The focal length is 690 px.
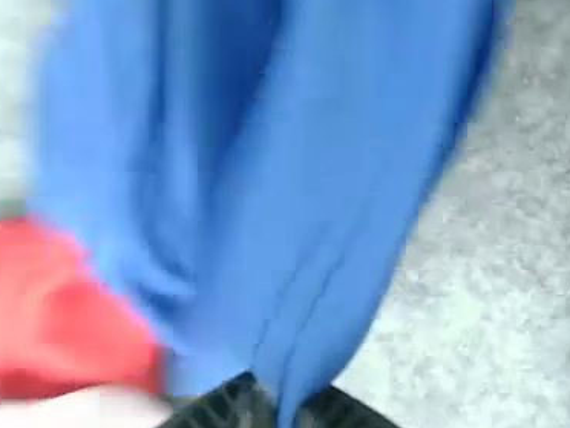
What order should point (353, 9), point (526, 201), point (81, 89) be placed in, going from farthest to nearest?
point (526, 201) > point (81, 89) > point (353, 9)

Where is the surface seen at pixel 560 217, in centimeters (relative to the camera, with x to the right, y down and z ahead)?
(8.1, 0.1, 20.2)

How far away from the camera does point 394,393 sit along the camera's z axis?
22.4 cm

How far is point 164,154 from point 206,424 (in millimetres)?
79

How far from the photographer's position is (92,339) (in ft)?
0.66

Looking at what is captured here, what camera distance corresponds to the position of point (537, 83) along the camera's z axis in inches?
7.62

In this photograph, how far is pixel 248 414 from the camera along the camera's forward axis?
4.64 inches

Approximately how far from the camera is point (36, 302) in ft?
0.63

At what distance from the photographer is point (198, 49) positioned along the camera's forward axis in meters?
0.17

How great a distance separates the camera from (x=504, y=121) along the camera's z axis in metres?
0.20

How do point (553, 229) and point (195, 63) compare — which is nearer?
point (195, 63)

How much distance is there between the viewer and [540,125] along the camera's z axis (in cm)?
19.6

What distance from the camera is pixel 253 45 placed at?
17.0cm

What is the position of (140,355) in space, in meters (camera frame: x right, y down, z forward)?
(-0.044, 0.042, 0.207)

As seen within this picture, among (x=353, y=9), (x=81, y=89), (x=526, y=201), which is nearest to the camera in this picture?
(x=353, y=9)

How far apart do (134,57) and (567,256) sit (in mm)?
135

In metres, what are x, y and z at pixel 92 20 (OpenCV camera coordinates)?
(-0.046, -0.046, 0.173)

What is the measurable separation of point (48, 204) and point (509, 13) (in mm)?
135

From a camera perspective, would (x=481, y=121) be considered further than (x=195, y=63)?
Yes

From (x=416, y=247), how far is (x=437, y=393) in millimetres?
51

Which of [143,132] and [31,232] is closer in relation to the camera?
[143,132]

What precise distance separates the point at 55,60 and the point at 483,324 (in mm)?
145

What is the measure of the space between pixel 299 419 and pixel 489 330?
11.1cm
